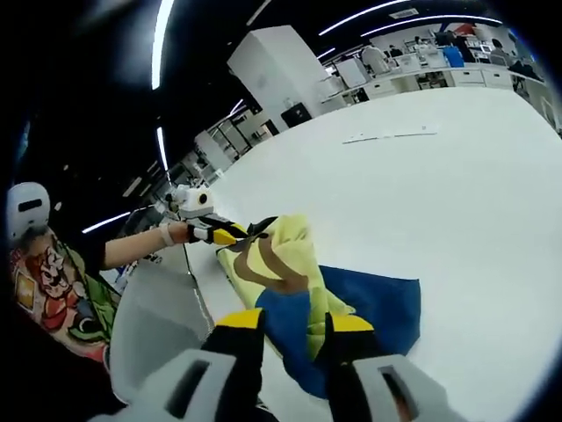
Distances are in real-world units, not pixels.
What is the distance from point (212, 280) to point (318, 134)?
73.6 cm

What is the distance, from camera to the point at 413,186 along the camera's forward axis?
23.9 cm

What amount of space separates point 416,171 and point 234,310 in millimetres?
387

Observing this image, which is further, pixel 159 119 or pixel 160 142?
pixel 160 142

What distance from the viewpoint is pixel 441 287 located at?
12.9 cm

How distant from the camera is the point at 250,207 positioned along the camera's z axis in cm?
55.4

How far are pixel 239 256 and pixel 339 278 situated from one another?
14.2 cm

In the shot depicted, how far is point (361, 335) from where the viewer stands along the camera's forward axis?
7.6cm

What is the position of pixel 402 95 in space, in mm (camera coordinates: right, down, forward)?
(542, -641, 625)

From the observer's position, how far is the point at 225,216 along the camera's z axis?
2.124 ft

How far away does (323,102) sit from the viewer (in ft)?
7.508

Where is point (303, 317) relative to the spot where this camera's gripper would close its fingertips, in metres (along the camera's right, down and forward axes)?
(-0.002, 0.027, 0.023)

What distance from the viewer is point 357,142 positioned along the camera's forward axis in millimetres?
469

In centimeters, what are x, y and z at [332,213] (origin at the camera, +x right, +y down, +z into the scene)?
(6.8, -2.0, 31.1)

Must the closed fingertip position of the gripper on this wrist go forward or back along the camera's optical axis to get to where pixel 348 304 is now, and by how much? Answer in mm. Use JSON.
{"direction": "forward", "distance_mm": 49}

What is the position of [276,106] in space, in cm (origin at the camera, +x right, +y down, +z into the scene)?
(-28.6, -203.0, 270.1)

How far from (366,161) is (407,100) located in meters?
0.532

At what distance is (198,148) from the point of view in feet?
16.674

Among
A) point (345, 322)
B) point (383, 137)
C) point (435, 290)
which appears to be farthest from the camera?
point (383, 137)

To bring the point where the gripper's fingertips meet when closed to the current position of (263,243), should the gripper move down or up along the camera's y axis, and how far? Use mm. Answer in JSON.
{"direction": "up", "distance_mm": 28}

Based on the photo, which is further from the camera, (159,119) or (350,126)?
(159,119)

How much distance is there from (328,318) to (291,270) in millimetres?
114

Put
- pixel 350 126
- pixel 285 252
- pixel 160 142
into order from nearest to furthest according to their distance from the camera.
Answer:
1. pixel 285 252
2. pixel 350 126
3. pixel 160 142

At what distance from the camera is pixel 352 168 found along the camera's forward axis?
0.382 metres

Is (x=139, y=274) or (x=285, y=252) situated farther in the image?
(x=139, y=274)

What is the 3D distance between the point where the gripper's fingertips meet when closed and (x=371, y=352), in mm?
70

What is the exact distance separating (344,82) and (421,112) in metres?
2.178
